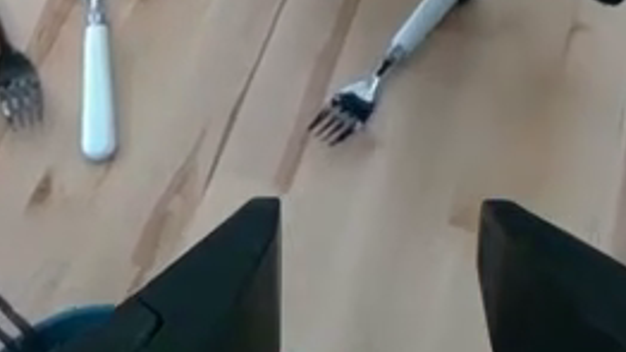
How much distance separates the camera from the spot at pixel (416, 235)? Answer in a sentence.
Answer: The distance from the camera to the spot at pixel (416, 235) is 428 millimetres.
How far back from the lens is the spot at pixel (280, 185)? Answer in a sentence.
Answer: The estimated depth of the spot at pixel (280, 185) from the camera is 435 millimetres.
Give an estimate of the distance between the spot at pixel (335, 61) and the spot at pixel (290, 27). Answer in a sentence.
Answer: The spot at pixel (290, 27) lies at a distance from the spot at pixel (335, 61) of about 36 millimetres.
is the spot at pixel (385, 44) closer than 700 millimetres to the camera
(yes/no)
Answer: yes
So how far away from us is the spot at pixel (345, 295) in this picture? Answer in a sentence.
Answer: The spot at pixel (345, 295) is at a depth of 414 millimetres.
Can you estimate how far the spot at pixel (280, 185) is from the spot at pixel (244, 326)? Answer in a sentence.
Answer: The Euclidean distance from the spot at pixel (244, 326) to the spot at pixel (280, 185) measures 358 millimetres.
